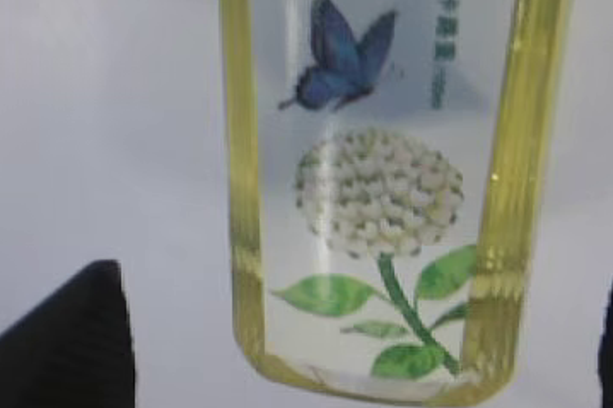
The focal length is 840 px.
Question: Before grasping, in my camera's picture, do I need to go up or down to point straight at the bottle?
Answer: Up.

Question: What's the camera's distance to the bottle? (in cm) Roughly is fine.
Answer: 13 centimetres.

